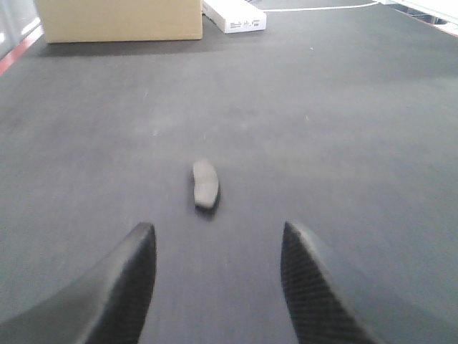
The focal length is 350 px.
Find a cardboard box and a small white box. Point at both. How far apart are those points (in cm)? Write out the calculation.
Cardboard box: pixel (69, 21), depth ≈ 101.2 cm
Small white box: pixel (234, 16), depth ≈ 112.7 cm
Gap in the image plane ≈ 47.8 cm
Depth gap = 112.7 - 101.2 = 11.5 cm
Straight-line distance = sqrt(gap in the image plane^2 + depth gap^2) = sqrt(47.8^2 + 11.5^2) = 49.2 cm
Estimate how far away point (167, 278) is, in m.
0.368
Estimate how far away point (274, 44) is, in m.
1.032
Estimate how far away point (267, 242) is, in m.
0.407
